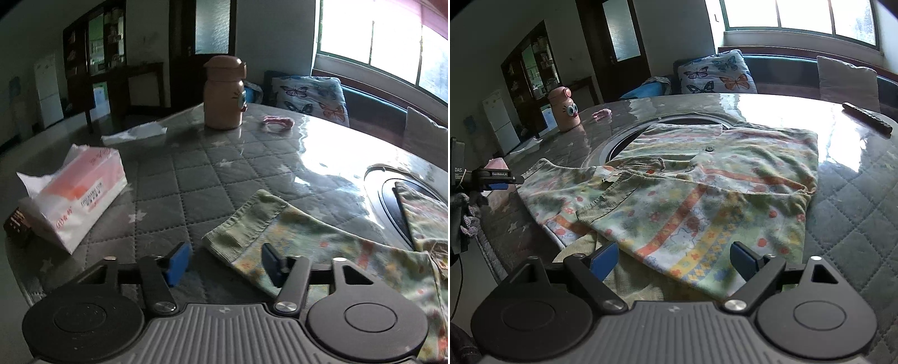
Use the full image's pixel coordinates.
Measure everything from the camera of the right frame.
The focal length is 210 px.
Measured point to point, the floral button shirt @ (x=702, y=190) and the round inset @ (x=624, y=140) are 11 inches apart.
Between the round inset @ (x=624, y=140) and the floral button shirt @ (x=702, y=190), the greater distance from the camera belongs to the round inset.
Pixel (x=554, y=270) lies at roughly 3 inches from the camera.
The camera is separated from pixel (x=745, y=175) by 10 inches.
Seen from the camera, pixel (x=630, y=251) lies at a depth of 7 inches.
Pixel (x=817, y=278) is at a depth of 3 inches.
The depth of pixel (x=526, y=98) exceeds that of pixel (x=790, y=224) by 124 inches.
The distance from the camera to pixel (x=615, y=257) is 5 inches.
